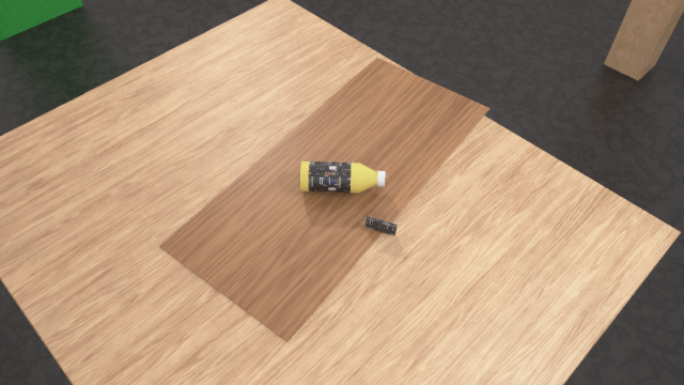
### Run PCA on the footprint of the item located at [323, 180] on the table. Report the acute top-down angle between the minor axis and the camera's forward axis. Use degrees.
about 3°

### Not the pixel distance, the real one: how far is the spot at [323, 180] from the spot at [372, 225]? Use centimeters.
about 12 centimetres

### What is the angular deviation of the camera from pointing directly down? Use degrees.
about 40°

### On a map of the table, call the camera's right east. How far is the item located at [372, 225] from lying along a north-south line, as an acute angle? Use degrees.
about 70°

